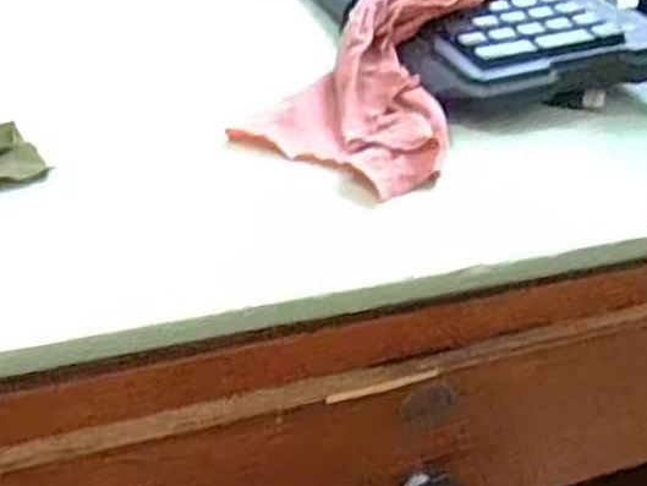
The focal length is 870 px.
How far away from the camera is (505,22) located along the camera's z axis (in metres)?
0.50

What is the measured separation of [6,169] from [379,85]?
196mm

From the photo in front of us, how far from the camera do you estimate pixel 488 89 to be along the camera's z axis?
1.485 feet

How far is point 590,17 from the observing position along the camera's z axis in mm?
504

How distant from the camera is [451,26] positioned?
1.638 ft

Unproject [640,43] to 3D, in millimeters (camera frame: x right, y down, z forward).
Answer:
(179, -113, 479)

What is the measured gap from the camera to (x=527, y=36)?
1.584ft

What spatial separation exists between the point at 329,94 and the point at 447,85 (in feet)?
0.20

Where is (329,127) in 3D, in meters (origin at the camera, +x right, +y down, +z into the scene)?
(0.003, -0.059, 0.444)

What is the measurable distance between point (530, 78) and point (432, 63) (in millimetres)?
54

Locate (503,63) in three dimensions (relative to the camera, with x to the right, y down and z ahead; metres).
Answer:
(0.097, -0.097, 0.463)

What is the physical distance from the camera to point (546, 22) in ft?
1.64

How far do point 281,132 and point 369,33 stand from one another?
86 mm

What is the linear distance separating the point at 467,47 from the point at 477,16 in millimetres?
44

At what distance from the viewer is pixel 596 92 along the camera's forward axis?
1.580 feet

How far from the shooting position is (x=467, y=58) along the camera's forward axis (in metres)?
0.46

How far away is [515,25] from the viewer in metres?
0.50

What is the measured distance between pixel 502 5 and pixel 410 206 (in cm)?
13.8
